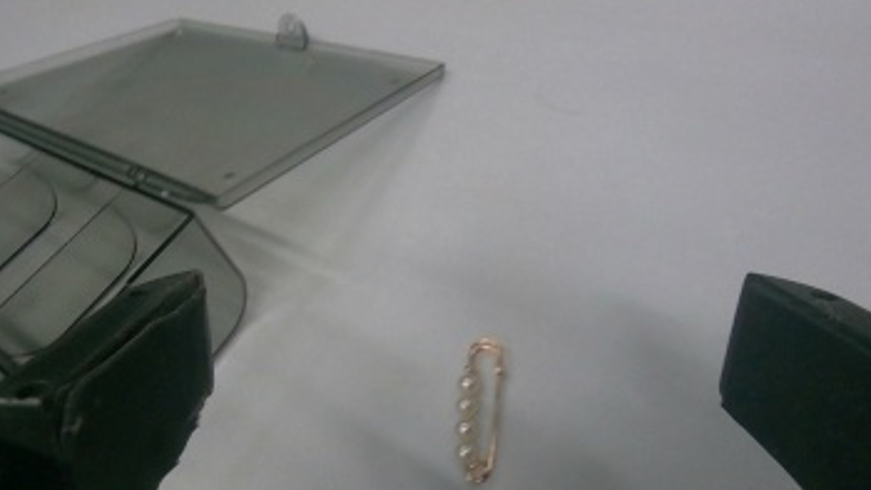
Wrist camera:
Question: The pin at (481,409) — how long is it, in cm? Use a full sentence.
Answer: End to end, the pin at (481,409) spans about 3.8 cm.

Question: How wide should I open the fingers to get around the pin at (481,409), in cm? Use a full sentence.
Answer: For the pin at (481,409), the width is 1.2 cm.

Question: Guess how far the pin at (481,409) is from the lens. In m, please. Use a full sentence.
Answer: The camera is separated from the pin at (481,409) by 0.143 m.

